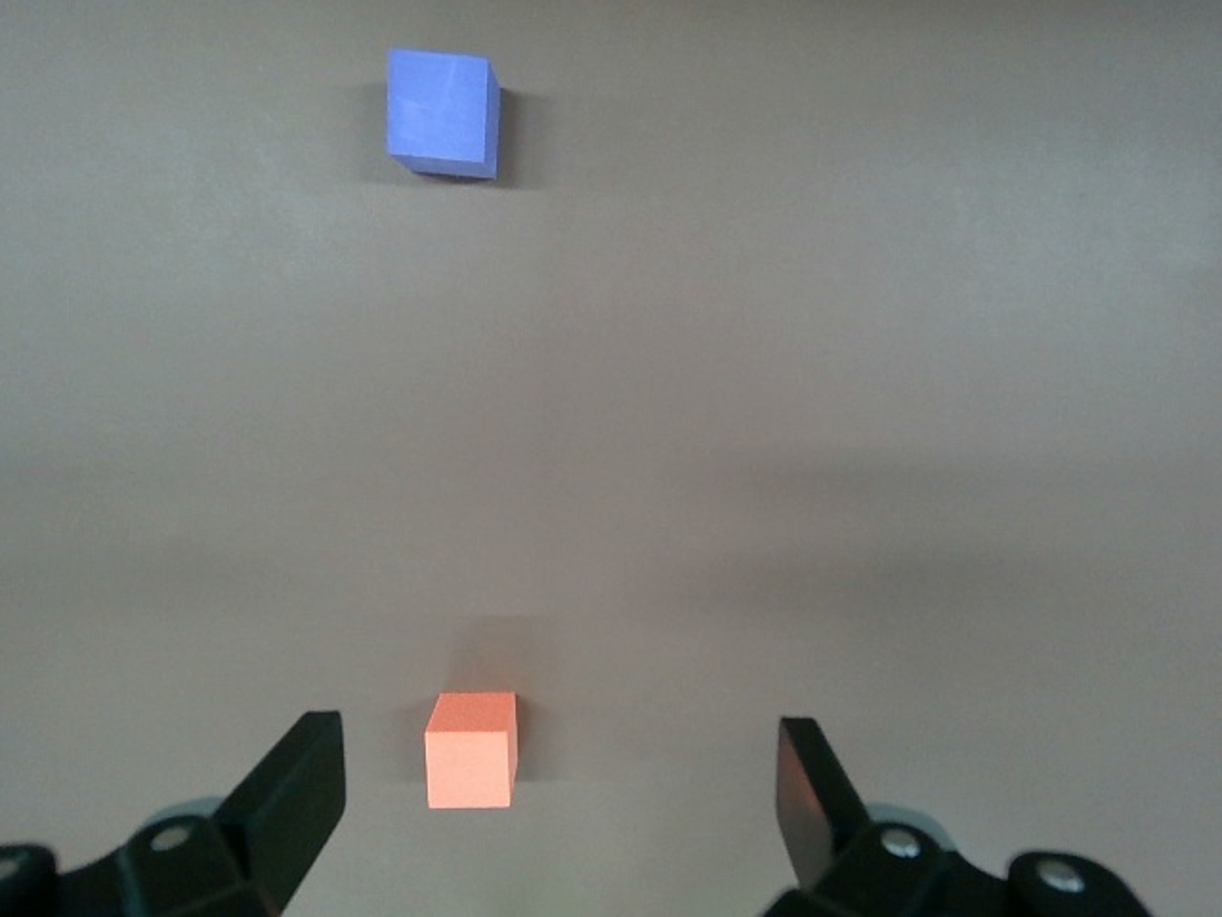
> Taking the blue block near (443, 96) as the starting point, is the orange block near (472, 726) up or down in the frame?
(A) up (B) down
B
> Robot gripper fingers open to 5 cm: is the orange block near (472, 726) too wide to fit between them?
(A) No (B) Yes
B
